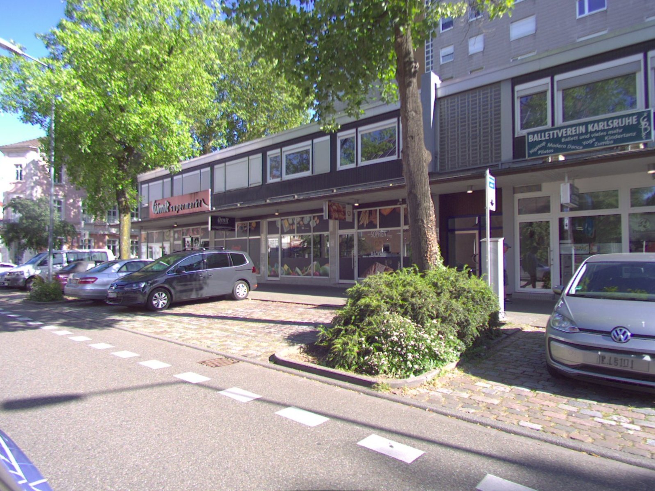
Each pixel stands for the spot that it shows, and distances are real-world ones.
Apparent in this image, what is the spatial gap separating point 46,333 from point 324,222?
36.7 ft

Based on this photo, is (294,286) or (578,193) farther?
(294,286)

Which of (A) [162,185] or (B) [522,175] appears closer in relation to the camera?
(B) [522,175]

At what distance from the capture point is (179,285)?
1215 cm

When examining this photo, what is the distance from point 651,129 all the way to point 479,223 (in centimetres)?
849

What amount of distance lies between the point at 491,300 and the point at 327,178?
1239 cm

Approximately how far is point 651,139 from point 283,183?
14.1 metres

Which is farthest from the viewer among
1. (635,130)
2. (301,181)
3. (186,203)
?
(186,203)

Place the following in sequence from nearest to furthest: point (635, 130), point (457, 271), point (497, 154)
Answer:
point (457, 271) < point (635, 130) < point (497, 154)

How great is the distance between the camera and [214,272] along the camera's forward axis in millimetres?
13059

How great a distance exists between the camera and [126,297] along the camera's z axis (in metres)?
11.3

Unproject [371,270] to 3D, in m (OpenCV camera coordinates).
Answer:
(1.74, 0.96, 16.16)

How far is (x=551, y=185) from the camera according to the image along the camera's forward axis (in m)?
12.0

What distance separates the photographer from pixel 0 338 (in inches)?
307

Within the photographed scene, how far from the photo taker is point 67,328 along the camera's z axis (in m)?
9.25

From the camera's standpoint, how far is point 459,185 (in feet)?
41.2

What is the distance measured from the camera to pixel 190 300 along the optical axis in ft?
40.8

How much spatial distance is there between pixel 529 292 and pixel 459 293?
7368 mm

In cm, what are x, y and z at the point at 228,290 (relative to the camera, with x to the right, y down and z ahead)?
(-328, 143, 1347)

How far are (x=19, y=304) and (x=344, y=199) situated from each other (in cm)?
1237

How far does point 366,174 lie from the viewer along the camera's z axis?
53.8ft

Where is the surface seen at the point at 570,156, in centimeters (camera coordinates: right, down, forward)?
(695, -248, 1164)

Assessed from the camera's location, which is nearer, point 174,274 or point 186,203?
point 174,274
